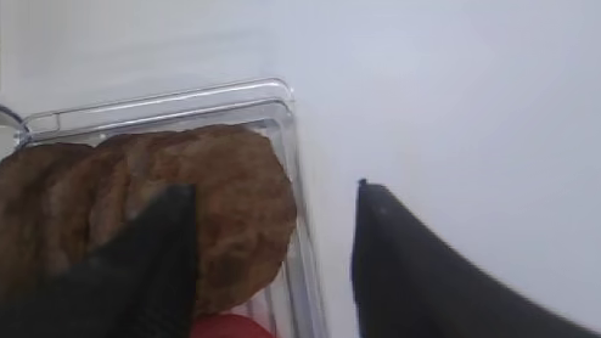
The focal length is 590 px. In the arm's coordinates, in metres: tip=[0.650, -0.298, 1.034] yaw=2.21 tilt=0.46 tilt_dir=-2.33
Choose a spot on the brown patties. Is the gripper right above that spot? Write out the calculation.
Brown patties: pixel (212, 198)
Going straight down, the gripper lands at: (304, 194)
Error right in the image: about -0.042 m
Error up in the image: about 0.000 m
Image right, in the arm's axes = (cos(yaw), sin(yaw)) = (cos(2.21), sin(2.21)) = (-0.597, 0.803)
Image up, in the arm's axes = (-sin(yaw), cos(yaw)) = (-0.803, -0.597)
Move = error right * image right + error up * image up = -0.042 * (-0.597, 0.803) + 0.000 * (-0.803, -0.597) = (0.025, -0.034) m
Goal = tip + move = (0.650, -0.298) + (0.025, -0.034) = (0.675, -0.332) m
Length of the move = sqrt(0.025^2 + (-0.034)^2) = 0.042 m
Lined up (within 0.02 m)? 0.042 >= 0.02, so no
